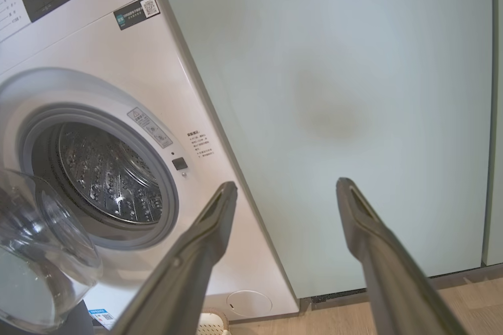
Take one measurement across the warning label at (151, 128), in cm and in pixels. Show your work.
Actual span ≈ 8.3 cm
Edges: (132, 110), (169, 145)
Span in the image = √((169 - 132)² + (145 - 110)²) = 51 px
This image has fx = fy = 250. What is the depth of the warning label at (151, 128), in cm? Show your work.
Distance from the camera = focal length · actual span / span in the image = 250 · 8.3 / 51 = 40.7 cm
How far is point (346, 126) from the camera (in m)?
0.40
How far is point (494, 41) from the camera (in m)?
0.34
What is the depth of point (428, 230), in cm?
48.1
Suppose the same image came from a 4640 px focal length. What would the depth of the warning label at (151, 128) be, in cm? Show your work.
Distance from the camera = focal length · actual span / span in the image = 4640 · 8.3 / 51 = 755.1 cm
